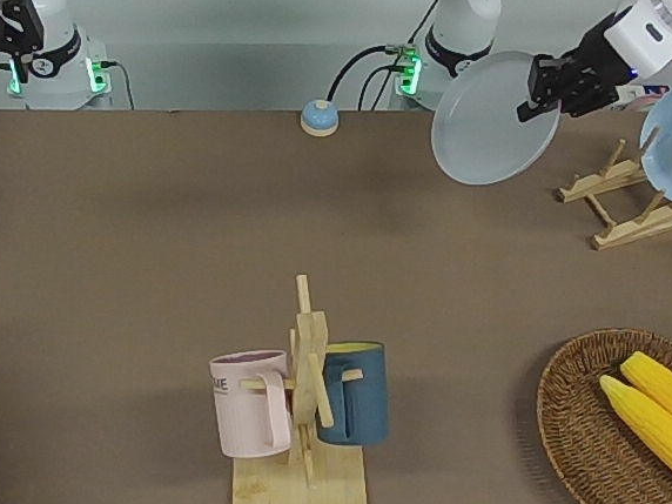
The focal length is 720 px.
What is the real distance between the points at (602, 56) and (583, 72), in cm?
3.9
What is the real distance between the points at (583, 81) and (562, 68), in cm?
3.0
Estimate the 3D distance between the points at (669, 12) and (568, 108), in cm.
19.0
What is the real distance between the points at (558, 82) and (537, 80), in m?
0.03
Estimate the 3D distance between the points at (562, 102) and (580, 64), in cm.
7.3
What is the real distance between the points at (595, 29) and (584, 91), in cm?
7.8
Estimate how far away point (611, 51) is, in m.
0.79
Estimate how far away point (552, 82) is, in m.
0.88
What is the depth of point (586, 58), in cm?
80.9
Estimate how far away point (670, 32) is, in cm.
73.2
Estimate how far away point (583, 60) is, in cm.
81.4
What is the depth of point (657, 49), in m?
0.72
